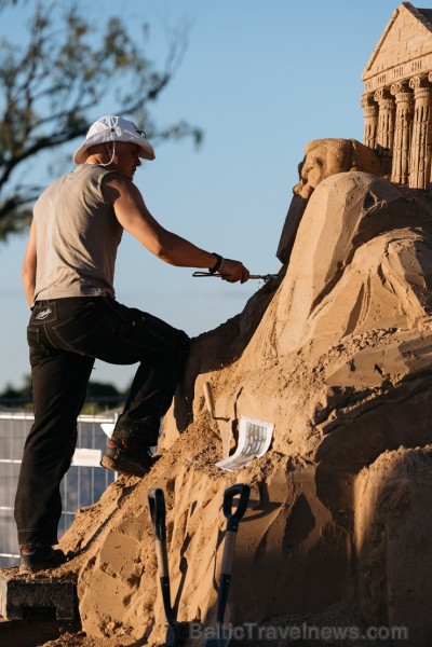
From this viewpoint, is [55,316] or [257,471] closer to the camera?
[257,471]

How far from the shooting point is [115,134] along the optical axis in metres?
10.2

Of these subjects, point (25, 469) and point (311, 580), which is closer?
point (311, 580)

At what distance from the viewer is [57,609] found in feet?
32.6

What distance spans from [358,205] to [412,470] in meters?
1.93

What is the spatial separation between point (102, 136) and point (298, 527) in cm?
263

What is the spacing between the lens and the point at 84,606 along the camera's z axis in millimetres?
9769

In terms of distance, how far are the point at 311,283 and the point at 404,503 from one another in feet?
6.09

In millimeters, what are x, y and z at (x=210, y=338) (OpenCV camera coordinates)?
(-28, 70, 10962)

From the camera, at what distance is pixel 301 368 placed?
354 inches

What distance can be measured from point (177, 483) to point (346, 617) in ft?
5.84

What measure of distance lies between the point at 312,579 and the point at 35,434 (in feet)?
7.90

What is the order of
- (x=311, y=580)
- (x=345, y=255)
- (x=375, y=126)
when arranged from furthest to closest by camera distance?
(x=375, y=126) → (x=345, y=255) → (x=311, y=580)

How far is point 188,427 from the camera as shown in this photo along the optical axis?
10.7m

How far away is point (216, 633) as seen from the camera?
7.76 metres

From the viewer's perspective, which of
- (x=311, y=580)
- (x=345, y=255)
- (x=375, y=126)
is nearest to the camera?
(x=311, y=580)

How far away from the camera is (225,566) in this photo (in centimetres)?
775

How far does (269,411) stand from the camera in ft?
29.1

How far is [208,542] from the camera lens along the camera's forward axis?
339 inches

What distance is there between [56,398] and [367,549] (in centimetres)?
236

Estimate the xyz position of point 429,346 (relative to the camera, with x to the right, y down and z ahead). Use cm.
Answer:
(81, 9, 874)

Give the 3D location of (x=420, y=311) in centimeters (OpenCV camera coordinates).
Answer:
(81, -5, 912)

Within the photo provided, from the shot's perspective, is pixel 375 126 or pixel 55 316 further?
pixel 375 126
